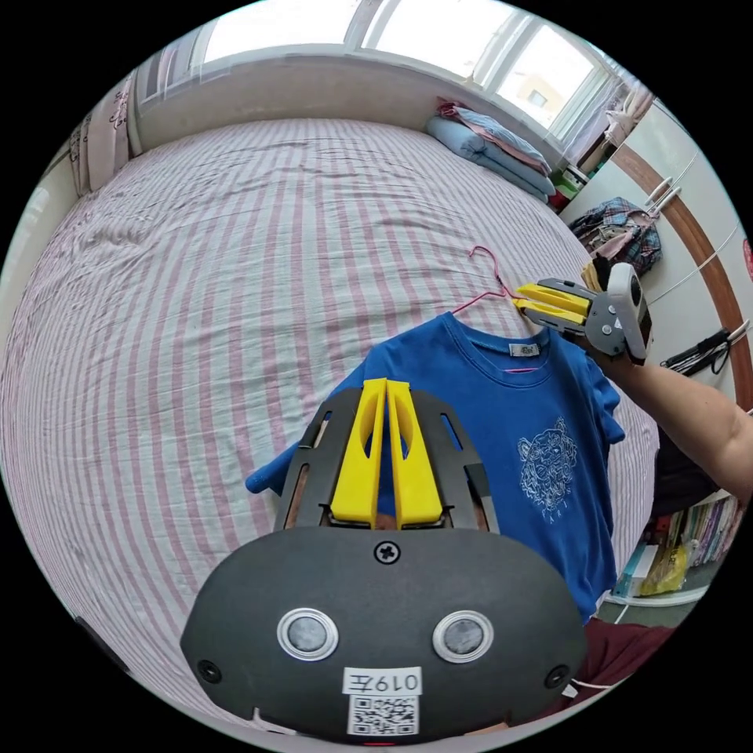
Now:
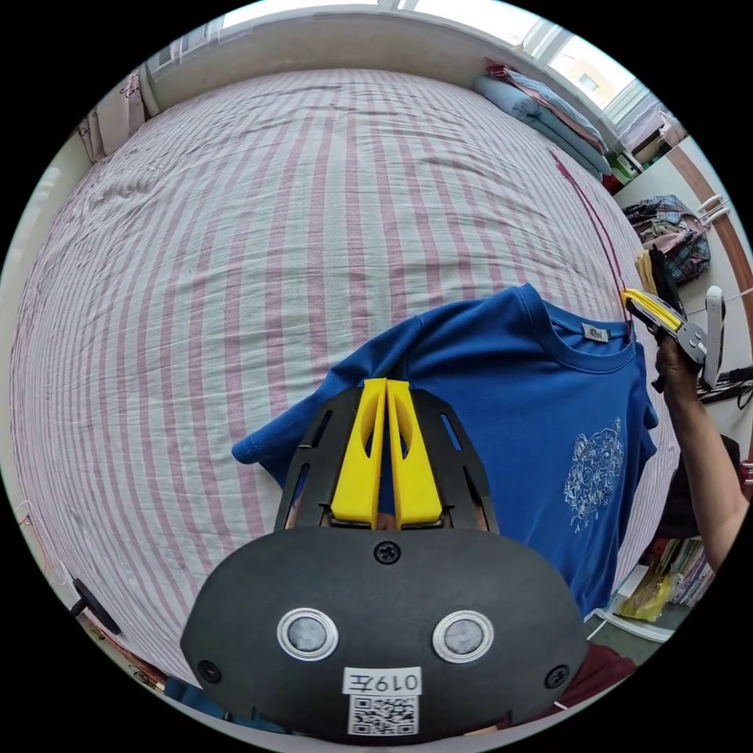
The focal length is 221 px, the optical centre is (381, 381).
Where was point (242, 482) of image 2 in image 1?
[252, 502]
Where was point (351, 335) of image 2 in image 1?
[331, 374]
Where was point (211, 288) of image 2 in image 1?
[216, 342]
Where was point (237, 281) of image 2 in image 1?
[237, 337]
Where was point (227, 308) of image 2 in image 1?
[230, 359]
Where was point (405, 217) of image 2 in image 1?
[366, 277]
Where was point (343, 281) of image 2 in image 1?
[321, 333]
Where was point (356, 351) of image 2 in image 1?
[336, 386]
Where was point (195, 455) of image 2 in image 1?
[208, 482]
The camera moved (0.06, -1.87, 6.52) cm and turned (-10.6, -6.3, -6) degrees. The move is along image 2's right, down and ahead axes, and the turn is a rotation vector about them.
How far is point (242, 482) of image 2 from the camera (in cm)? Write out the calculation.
In image 1: (252, 502)
Lens distortion: too large to triangulate
Estimated depth ≈ 18.3 cm
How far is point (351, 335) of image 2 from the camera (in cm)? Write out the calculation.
In image 1: (331, 374)
Lens distortion: small
Without the rotation = (331, 374) rotated by (10.6, 6.3, 6) degrees = (358, 329)
Shift in x = 358 - 351 = 7 px, too small to triangulate
Estimated depth ≈ 22.0 cm
